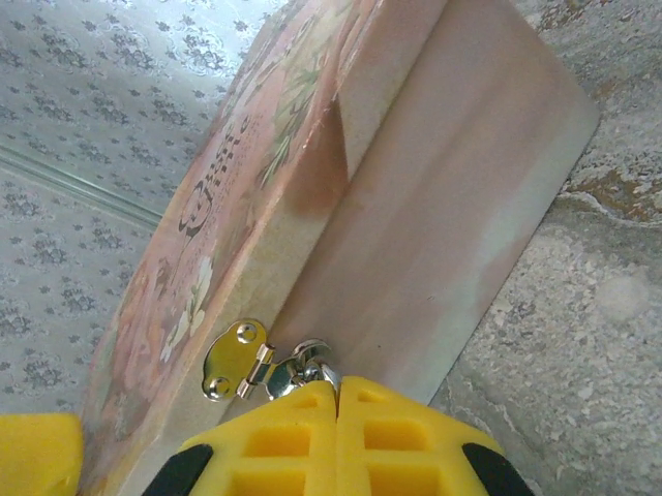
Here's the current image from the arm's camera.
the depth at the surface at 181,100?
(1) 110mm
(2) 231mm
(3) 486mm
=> 3
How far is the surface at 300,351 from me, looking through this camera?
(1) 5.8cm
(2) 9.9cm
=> 2
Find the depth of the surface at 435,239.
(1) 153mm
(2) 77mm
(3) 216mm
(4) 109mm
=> 4
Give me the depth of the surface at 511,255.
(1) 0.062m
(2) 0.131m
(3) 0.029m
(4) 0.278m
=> 2
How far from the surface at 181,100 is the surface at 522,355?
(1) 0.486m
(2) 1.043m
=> 1
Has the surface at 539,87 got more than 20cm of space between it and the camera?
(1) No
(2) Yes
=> 1
